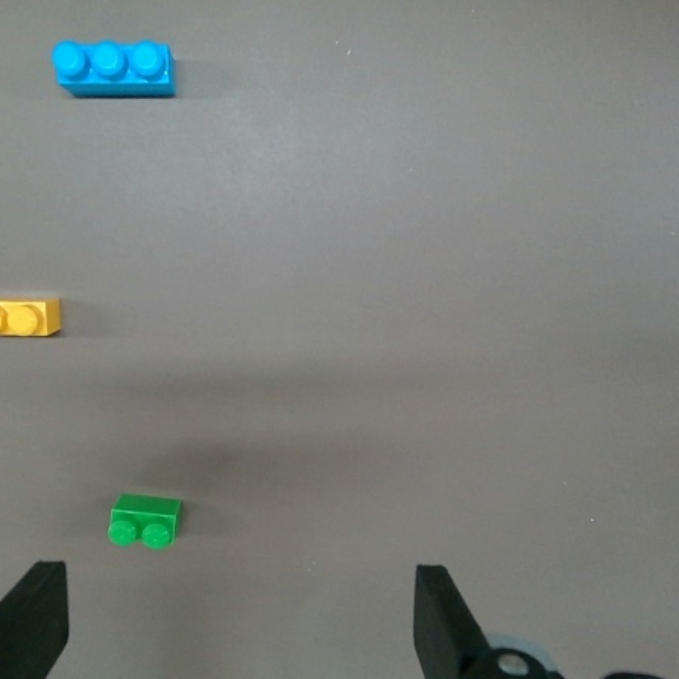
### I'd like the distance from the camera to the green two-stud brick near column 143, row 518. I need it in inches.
22.1 inches

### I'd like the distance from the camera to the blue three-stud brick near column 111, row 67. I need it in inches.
18.8 inches

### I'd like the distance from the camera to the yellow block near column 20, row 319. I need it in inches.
20.3 inches

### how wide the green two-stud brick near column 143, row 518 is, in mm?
66 millimetres

